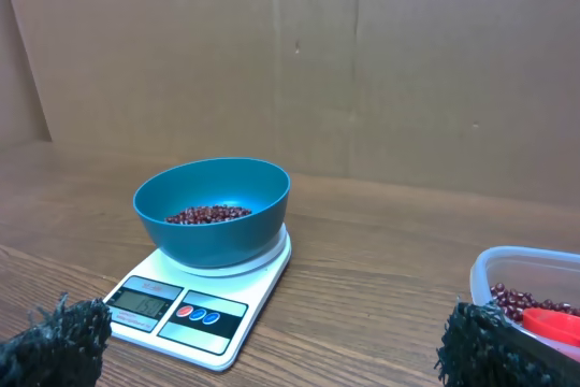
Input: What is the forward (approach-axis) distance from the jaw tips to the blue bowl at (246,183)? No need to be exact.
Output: About 34 cm
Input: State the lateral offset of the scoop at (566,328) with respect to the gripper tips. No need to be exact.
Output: 19 cm right
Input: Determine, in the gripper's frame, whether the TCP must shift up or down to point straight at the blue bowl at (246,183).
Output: Down
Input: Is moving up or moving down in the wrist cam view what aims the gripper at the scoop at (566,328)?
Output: Down
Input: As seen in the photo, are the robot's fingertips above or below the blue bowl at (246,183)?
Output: Below
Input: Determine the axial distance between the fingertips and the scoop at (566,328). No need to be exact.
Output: About 10 cm
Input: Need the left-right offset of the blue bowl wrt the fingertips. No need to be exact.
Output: 5 cm left
